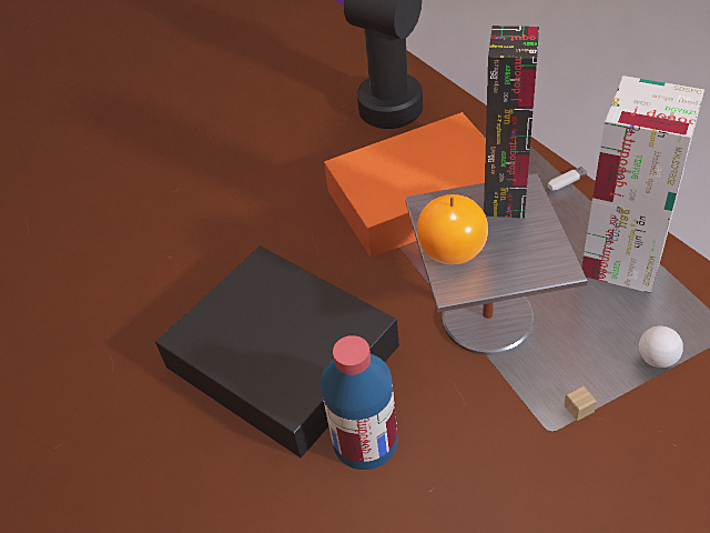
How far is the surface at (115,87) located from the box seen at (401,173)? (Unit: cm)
49.6

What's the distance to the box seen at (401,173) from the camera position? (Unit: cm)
97.0

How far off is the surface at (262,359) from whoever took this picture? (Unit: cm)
81.6

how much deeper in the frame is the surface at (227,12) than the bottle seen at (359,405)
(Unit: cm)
63.0

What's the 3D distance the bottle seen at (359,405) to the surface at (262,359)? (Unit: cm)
14.8

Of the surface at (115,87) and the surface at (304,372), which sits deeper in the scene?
surface at (115,87)

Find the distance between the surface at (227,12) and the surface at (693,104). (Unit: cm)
80.5

